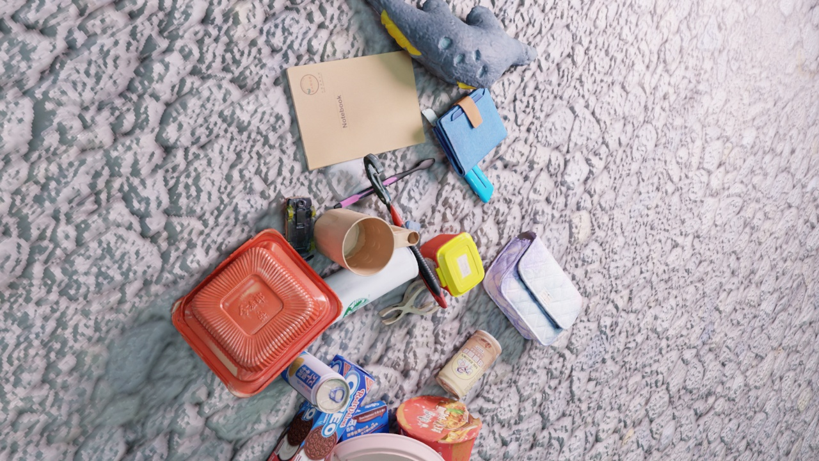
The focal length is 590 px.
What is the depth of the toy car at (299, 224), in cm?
83.8
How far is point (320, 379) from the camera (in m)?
0.795
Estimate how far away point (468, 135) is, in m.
0.948
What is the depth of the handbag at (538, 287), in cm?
107.1
